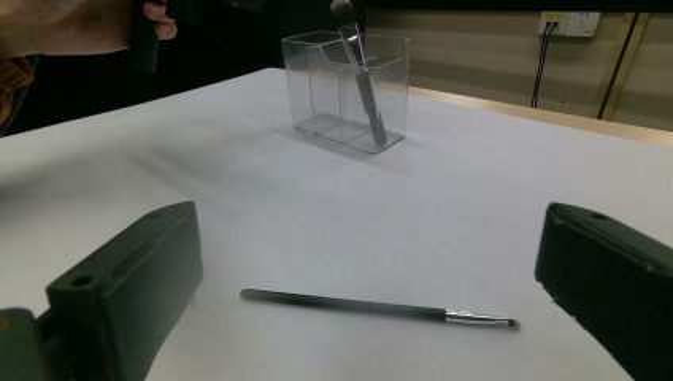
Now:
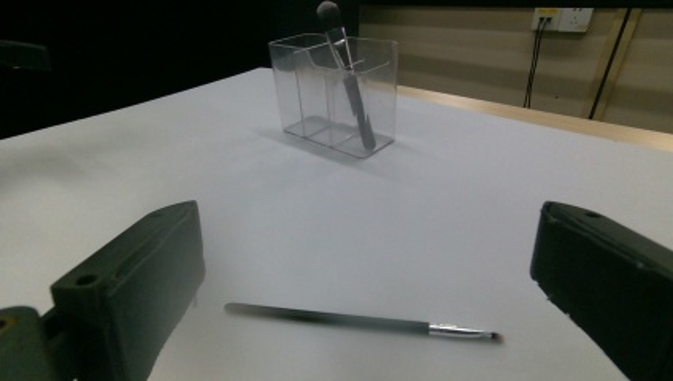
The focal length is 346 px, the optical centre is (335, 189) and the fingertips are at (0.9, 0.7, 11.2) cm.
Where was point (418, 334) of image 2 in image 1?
[435, 321]
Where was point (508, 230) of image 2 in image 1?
[519, 224]
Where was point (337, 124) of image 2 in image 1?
[348, 121]
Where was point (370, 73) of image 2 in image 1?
[383, 69]
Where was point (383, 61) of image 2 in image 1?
[395, 57]
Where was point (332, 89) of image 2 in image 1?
[344, 86]
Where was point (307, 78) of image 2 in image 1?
[319, 74]
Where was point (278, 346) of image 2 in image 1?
[291, 331]
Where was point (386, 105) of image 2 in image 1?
[397, 102]
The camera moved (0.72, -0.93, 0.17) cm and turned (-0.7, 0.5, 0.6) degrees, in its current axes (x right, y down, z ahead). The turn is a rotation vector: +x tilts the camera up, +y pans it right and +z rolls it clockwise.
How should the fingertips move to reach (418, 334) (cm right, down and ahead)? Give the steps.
In image 1: (435, 321)
Lens distortion: small
Corrected for the turn = (435, 321) rotated by (0.7, -0.5, -0.6) degrees = (433, 315)
Disparity in y = 315 − 334 = -19 px
Pixels from centre = 315 − 189 = 126 px
Depth = (focal length × move down − pixels from centre × move ahead) / disparity = (346 × (-0.93) − 126 × 0.17) / (-19) = (-321.78 − 21.42) / (-19) = -343.2 / (-19) = 18.1 cm
Right of the camera = (x − centre x) × depth / focal length = (418 − 335) × 18.1 / 346 = 4.3 cm
Down from the camera = (y − centre y) × depth / focal length = (334 − 189) × 18.1 / 346 = 7.6 cm
Offset = (right, down, depth) − fingertips = (4.3, 7.6, 18.1) − (0.9, 0.7, 11.2) = (3.4, 6.9, 6.9) cm
Between the fingers? no
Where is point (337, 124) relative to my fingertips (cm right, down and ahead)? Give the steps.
In image 1: (348, 121)
Lens distortion: small
Corrected for the turn = (348, 121) rotated by (0.7, -0.5, -0.6) degrees = (344, 117)
Disparity in x = 344 − 337 = 7 px, too small to triangulate
Depth by eye ≈ 34.0 cm
Right of the camera = (x − centre x) × depth / focal length = (337 − 335) × 34.0 / 346 = 0.2 cm
Down from the camera = (y − centre y) × depth / focal length = (124 − 189) × 34.0 / 346 = -6.4 cm
Offset = (right, down, depth) − fingertips = (0.2, -6.4, 34.0) − (0.9, 0.7, 11.2) = (-0.7, -7.1, 22.8) cm
Between the fingers? no
